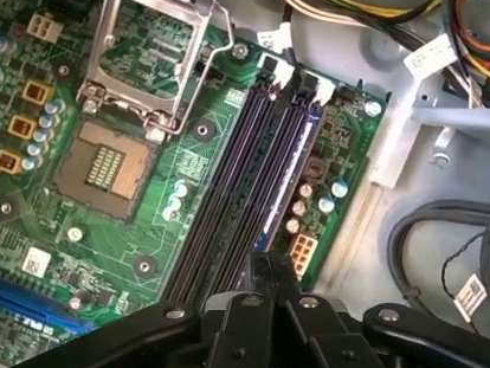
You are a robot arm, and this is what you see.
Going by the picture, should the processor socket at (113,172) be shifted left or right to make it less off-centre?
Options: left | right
right
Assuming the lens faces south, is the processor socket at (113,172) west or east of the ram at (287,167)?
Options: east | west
east
